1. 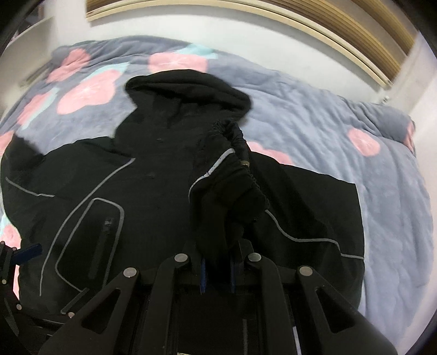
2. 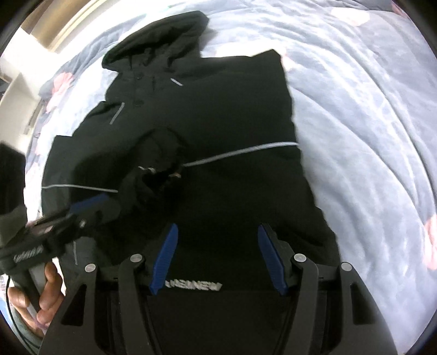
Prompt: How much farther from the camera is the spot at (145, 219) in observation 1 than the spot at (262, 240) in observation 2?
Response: 0.126 metres

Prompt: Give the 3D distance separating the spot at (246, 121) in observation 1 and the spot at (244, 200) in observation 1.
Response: 0.341 metres

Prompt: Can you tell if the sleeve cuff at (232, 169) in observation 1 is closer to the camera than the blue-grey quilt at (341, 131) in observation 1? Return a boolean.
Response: true

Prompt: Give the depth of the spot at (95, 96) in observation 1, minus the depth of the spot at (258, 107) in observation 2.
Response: 0.166 metres

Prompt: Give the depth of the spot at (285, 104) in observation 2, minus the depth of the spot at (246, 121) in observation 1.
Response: -0.214 metres

